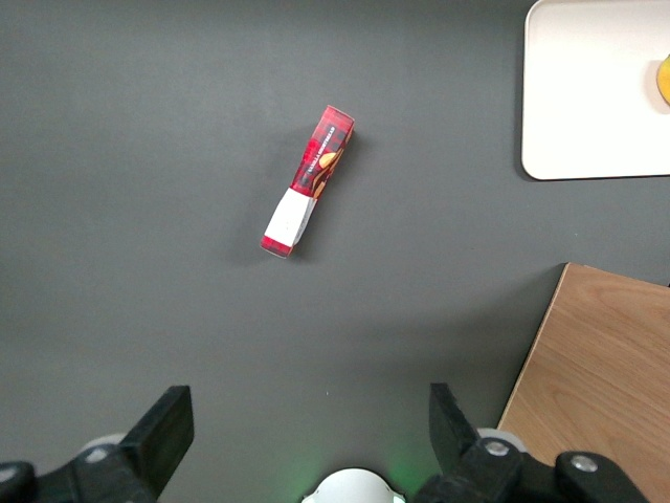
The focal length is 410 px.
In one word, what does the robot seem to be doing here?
Grasping

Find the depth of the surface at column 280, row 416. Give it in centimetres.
Approx. 69.5 cm

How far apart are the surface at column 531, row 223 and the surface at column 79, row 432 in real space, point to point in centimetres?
Approx. 83.9 cm

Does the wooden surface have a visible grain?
Yes, it does.

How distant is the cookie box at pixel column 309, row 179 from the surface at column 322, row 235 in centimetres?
Approx. 13.4 cm

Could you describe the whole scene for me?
A slim red and white package lies on a plain grey surface, viewed from above. A pale tray with something yellow on it is partly visible at the top right, and a wooden object with a light brown grain sits at the lower right. Black gripper parts and a rounded white piece show along the bottom edge.

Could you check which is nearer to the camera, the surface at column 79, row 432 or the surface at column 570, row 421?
The surface at column 570, row 421

